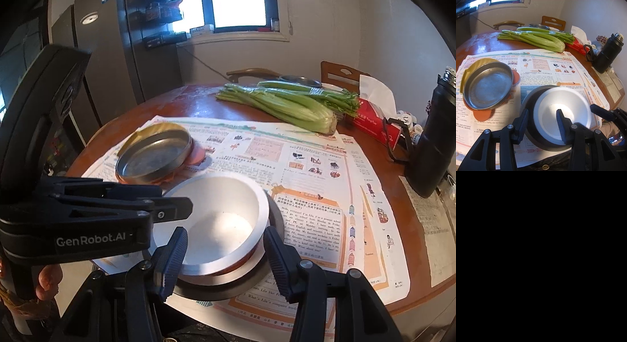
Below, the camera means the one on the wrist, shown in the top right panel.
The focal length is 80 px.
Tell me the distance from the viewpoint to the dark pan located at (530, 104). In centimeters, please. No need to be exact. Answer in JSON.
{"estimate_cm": 15}
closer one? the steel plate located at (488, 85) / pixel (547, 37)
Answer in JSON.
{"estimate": "steel plate located at (488, 85)"}
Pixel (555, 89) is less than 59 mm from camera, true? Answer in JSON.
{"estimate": false}
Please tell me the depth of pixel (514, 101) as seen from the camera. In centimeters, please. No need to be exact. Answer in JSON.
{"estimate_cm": 19}
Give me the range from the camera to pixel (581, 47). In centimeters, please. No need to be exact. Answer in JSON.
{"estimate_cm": 44}
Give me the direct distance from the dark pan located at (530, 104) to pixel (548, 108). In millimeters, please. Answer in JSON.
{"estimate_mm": 38}
